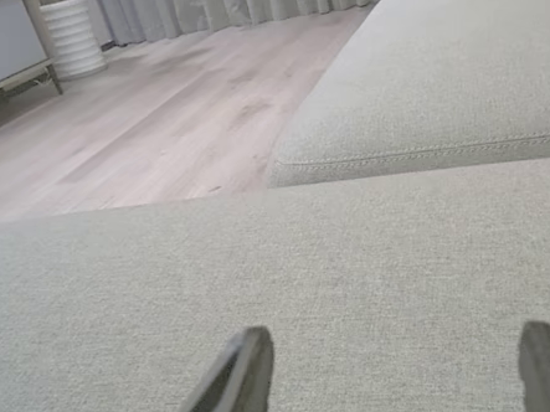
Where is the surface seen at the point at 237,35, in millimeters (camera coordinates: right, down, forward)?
(-192, -959, 3743)

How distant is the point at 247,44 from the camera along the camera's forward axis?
132.99 inches

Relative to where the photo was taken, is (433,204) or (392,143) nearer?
(433,204)

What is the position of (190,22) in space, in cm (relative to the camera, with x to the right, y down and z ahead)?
(-50.0, -112.4, 415.5)

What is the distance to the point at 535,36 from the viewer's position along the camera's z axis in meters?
0.74

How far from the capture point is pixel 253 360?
0.320 feet

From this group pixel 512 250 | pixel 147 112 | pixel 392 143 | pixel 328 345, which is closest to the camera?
pixel 328 345

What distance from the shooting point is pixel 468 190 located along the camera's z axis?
0.40 meters

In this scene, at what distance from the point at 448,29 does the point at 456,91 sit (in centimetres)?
26.0

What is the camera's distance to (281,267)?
13.97 inches

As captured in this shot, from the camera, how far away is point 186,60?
3348 mm

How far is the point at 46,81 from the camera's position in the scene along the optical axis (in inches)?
139.74

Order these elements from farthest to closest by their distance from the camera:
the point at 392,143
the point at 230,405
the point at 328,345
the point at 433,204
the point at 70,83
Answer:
the point at 70,83 → the point at 392,143 → the point at 433,204 → the point at 328,345 → the point at 230,405

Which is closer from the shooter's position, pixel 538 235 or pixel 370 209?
pixel 538 235

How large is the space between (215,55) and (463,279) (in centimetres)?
313.8

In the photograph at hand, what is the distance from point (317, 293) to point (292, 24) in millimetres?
3527

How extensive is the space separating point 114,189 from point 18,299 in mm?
1418

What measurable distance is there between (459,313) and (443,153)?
1.178ft

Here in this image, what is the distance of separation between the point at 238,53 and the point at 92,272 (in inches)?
112.95

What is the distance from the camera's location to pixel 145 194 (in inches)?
67.31

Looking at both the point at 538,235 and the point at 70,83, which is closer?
the point at 538,235

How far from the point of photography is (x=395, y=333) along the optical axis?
0.895ft

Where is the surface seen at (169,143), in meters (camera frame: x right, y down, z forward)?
(-0.325, -0.192, 2.080)
